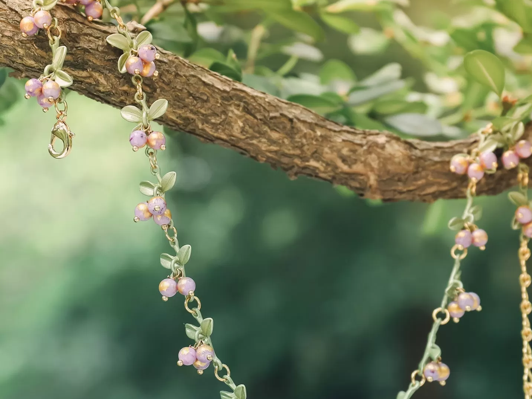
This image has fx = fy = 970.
Given point (504, 136) and the lobster clasp located at (62, 136), return the one farther from the camera.
point (504, 136)
How far off is point (163, 11) from whoever took this picture?
about 14.8 inches
Are the camera and point (426, 159) separated by more than 33 inches? True or false?
false
Say the depth of point (331, 100).
about 14.9 inches
